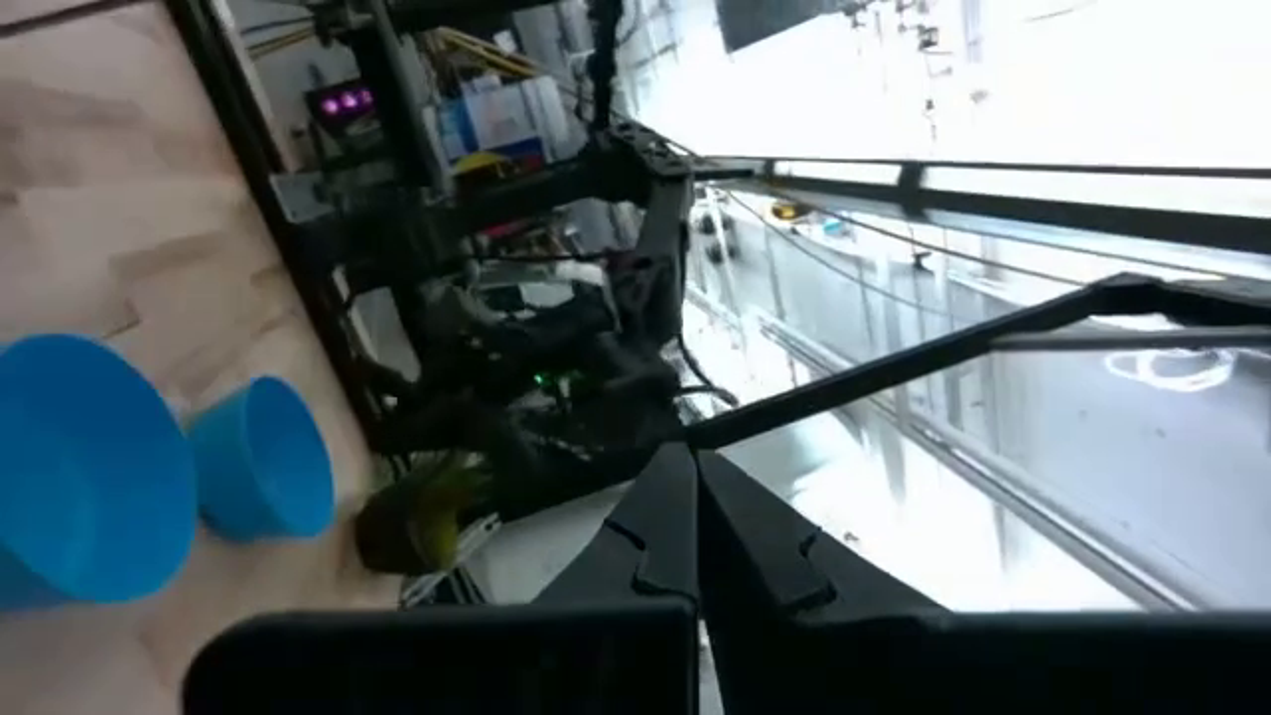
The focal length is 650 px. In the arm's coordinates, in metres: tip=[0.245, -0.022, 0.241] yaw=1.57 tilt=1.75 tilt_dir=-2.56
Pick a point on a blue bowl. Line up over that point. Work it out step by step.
Blue bowl: pixel (100, 507)
Where the gripper would land: left of the picture
Offset right in the picture ≈ -0.091 m, ignoring height (the point only appears right of the landing spot because of the viewpoint)
Offset up in the picture ≈ 0.226 m
Picture right, in the arm's axes = (cos(yaw), sin(yaw)) = (cos(1.57), sin(1.57)) = (0.001, 1.000)
Picture up, in the arm's axes = (-sin(yaw), cos(yaw)) = (-1.000, 0.001)
Move = offset right · picture right + offset up · picture up = -0.091 · (0.001, 1.000) + 0.226 · (-1.000, 0.001) = (-0.226, -0.091) m
Goal = tip + move = (0.245, -0.022) + (-0.226, -0.091) = (0.019, -0.113) m
Length of the move = √((-0.226)² + (-0.091)²) = 0.244 m
Lined up before the move (within 0.02 m)? 0.244 ≥ 0.02, so no
